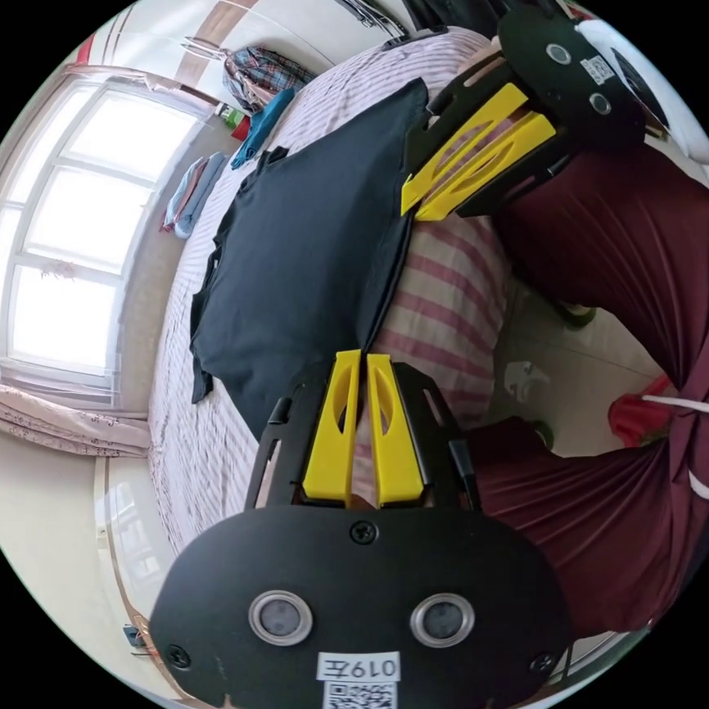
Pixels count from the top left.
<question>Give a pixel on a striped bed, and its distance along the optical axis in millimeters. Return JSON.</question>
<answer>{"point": [451, 300], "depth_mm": 284}</answer>
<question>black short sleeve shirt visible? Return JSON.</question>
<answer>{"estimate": true}</answer>
